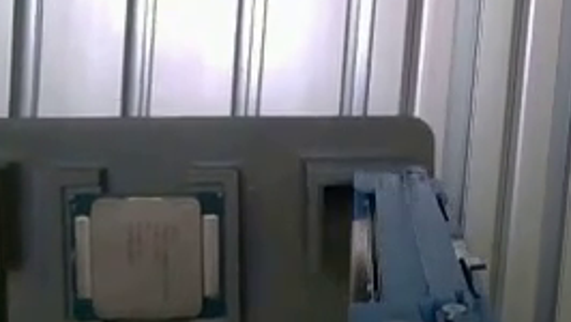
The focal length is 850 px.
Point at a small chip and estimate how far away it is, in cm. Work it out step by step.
Position in the image: (144, 237)
Edges: (145, 198), (145, 318)
Size in the image = 318 - 198 = 120 px
Real size ≈ 4.1 cm
Depth = focal length × real size / size in the image = 850 × 4.1 / 120 = 29.0 cm
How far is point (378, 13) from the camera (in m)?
0.306
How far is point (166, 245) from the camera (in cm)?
28.5
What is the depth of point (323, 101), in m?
0.307
